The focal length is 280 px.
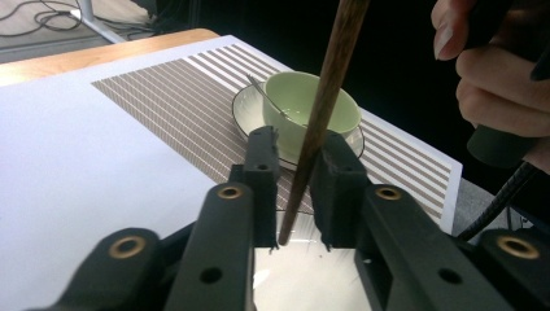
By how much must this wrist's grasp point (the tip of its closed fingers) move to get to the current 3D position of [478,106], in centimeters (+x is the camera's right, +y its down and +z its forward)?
(8.2, -2.4, 1.5)

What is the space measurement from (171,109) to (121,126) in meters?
0.067

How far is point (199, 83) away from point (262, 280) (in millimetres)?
308

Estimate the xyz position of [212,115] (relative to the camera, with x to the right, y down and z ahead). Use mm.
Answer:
(-84, -53, 377)

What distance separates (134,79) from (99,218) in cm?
22.5

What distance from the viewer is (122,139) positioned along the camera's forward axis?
30.8 centimetres

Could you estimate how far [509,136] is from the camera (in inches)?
5.06

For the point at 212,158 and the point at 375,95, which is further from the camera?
the point at 375,95

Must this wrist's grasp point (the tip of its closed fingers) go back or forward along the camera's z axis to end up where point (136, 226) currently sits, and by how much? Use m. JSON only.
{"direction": "forward", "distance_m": 0.135}

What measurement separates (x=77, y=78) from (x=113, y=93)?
0.176 ft

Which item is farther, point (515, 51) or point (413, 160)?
point (413, 160)

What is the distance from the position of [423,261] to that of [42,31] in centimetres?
213.0

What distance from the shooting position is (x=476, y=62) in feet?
0.388

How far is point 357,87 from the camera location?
127.2 centimetres

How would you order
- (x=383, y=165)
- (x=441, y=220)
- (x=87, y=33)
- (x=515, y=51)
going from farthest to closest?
(x=87, y=33), (x=383, y=165), (x=441, y=220), (x=515, y=51)

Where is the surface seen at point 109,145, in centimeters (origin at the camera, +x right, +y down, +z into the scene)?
(-17.5, -1.0, 29.6)

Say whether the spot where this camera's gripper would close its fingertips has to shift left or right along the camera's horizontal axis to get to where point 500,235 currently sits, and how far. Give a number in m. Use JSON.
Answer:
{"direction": "right", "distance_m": 0.039}

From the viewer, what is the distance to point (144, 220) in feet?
0.812

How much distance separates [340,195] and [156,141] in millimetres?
285

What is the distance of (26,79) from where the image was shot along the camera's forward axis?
0.346m

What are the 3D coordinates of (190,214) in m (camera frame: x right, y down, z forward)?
(-0.079, 0.056, 0.264)

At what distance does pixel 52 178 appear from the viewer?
253 millimetres

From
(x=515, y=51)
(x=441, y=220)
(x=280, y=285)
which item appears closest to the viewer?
(x=515, y=51)

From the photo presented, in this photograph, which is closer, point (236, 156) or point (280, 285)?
point (280, 285)

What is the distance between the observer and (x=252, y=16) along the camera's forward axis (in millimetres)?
1455

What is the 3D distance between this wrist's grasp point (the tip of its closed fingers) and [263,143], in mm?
21

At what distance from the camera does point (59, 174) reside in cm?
25.7
